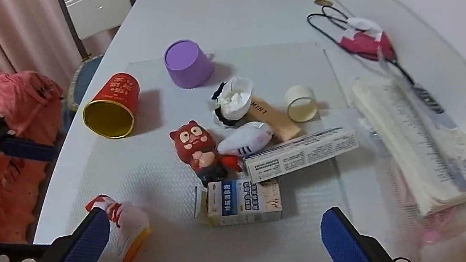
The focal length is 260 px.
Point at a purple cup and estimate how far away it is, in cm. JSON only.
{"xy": [187, 62], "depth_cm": 34.8}
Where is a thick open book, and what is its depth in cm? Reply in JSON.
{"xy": [419, 143], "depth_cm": 21.3}
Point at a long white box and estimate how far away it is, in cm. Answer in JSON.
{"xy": [301, 153], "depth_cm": 22.7}
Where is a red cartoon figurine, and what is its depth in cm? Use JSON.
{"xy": [200, 149], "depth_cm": 26.9}
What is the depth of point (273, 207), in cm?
22.1
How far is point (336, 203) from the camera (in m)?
0.23
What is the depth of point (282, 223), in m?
0.23
